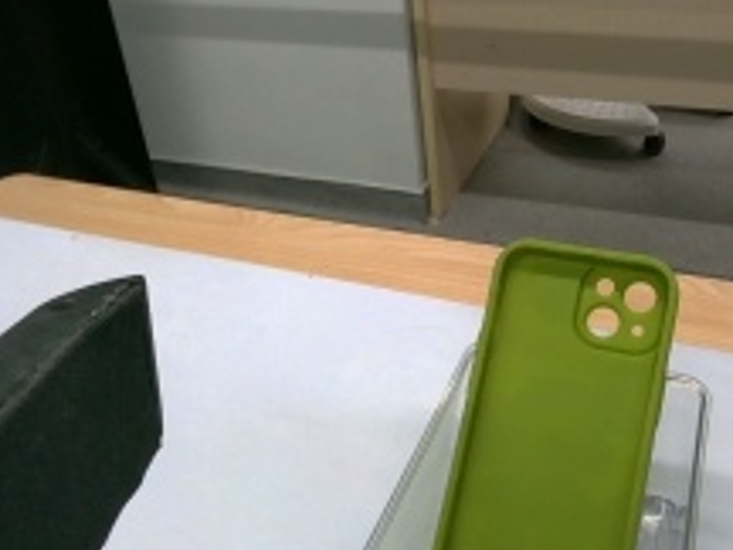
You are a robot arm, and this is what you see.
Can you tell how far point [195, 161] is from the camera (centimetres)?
197 cm

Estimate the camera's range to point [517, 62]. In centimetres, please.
146 cm

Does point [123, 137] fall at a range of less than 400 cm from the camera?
yep

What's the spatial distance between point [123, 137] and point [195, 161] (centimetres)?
28 cm

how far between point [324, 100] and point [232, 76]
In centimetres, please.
24 cm

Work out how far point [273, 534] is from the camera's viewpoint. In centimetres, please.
34 cm

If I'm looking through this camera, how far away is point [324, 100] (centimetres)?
168 cm

